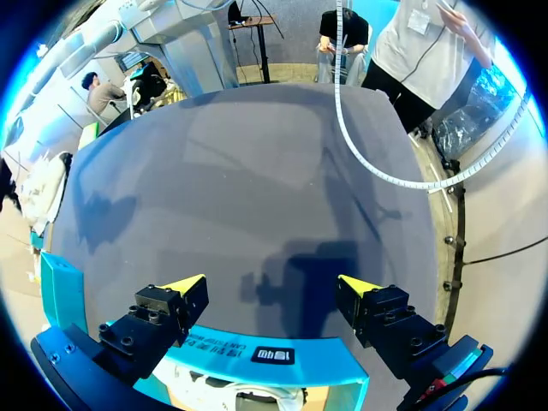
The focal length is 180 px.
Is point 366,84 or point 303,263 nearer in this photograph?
point 303,263

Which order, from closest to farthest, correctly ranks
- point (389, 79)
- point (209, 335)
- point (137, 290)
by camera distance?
point (209, 335) → point (137, 290) → point (389, 79)

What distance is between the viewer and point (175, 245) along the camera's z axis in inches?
12.89

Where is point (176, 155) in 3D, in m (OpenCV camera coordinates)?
(-0.247, -0.140, 0.406)

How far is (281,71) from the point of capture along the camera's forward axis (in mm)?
1681

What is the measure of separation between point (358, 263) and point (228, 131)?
407 mm

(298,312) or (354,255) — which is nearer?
(298,312)

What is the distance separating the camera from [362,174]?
0.337m

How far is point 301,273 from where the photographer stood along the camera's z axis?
0.289 m

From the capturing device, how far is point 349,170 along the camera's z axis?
34.2cm

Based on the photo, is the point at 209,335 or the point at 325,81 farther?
the point at 325,81

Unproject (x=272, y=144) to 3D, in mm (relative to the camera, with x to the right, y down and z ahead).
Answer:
(0, -143, 381)

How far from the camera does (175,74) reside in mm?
630

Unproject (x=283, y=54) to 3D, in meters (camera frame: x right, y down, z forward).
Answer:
(0.135, -1.878, 1.591)

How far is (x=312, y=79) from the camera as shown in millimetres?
1579

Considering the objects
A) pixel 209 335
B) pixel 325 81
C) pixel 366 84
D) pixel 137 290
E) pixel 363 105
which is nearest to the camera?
pixel 209 335

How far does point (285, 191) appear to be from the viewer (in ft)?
1.118

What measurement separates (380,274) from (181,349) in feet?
1.121

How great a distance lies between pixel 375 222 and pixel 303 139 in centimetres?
23.0

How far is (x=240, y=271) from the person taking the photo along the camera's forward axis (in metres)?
0.300

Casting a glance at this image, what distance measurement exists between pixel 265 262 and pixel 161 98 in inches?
107.21

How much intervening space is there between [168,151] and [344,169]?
444mm

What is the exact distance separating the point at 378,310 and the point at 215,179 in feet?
1.194
